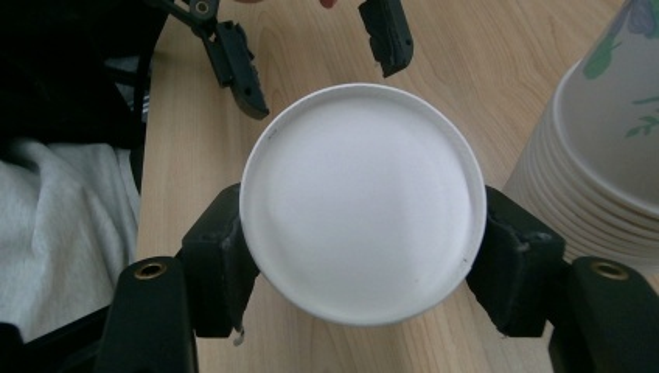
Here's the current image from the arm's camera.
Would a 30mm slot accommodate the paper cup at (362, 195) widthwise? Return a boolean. False
